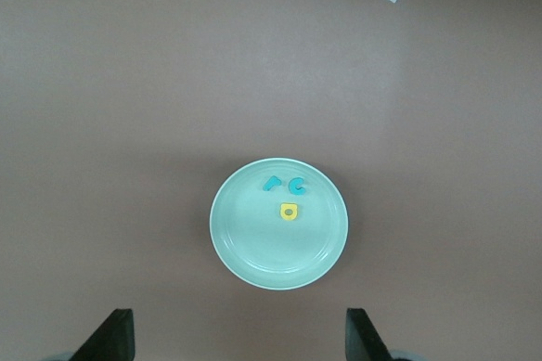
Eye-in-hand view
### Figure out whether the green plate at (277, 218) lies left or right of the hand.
right

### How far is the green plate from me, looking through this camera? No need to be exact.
about 54 centimeters

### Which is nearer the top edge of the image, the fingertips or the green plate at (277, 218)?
the green plate at (277, 218)

